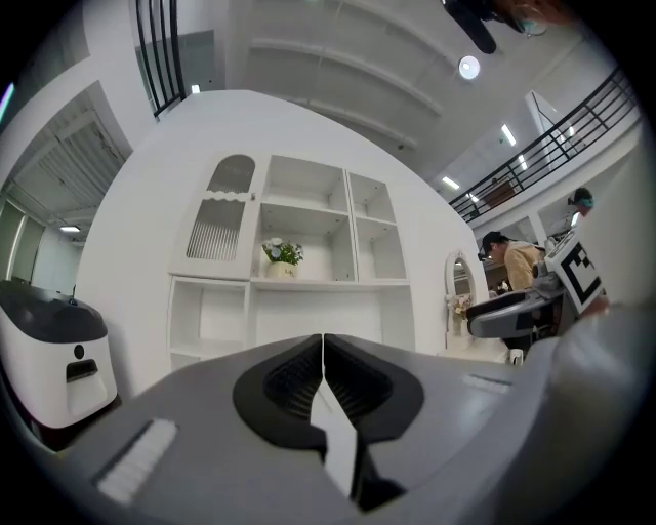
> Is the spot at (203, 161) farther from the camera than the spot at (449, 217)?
No.
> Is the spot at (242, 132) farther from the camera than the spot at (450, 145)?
No.
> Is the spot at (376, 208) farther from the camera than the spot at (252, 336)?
Yes.
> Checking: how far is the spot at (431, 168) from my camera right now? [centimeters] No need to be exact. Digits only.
441
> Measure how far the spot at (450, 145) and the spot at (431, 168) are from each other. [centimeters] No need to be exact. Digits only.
108
